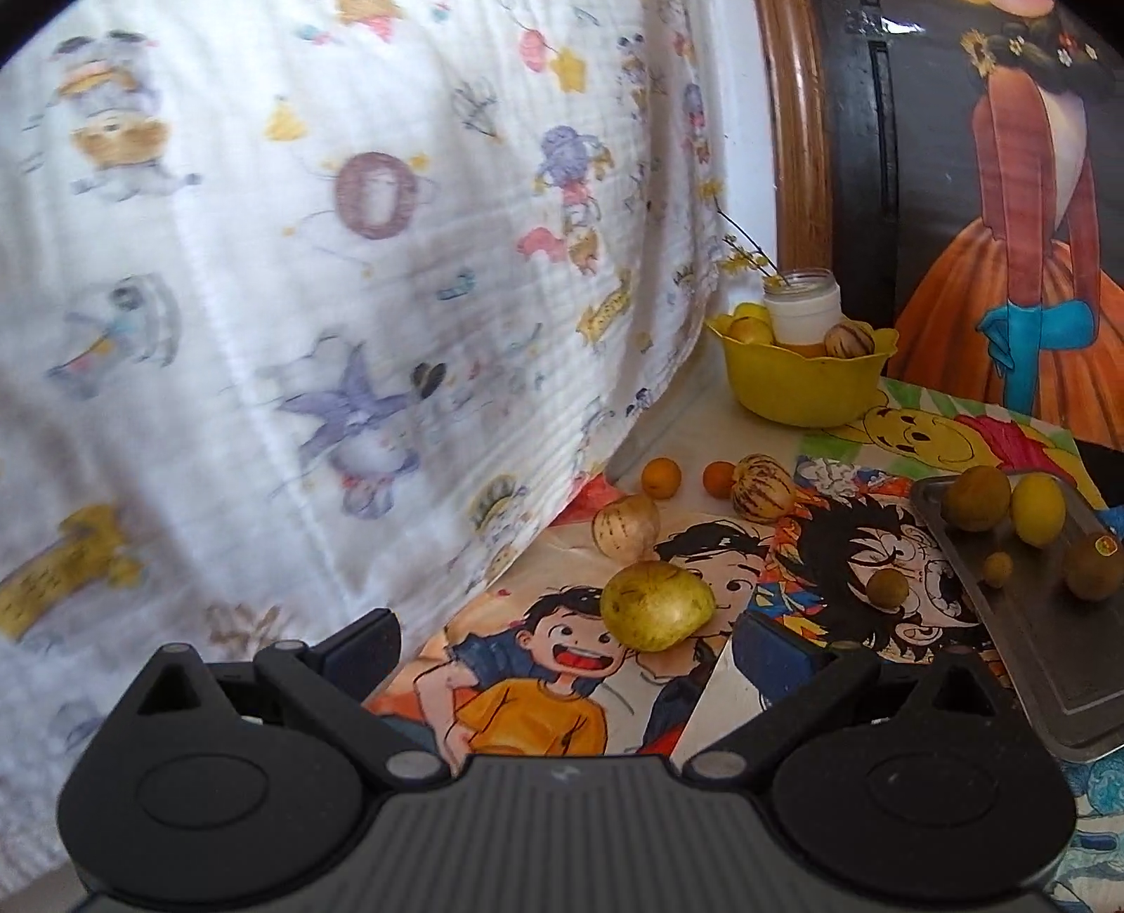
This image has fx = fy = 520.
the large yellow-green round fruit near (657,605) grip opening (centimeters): 5.9
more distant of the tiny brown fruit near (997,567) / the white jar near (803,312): white jar
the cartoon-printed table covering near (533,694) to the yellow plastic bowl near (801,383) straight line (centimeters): 38.0
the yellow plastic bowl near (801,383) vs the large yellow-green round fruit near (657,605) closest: large yellow-green round fruit
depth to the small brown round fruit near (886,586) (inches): 11.4
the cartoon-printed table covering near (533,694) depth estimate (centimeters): 27.1
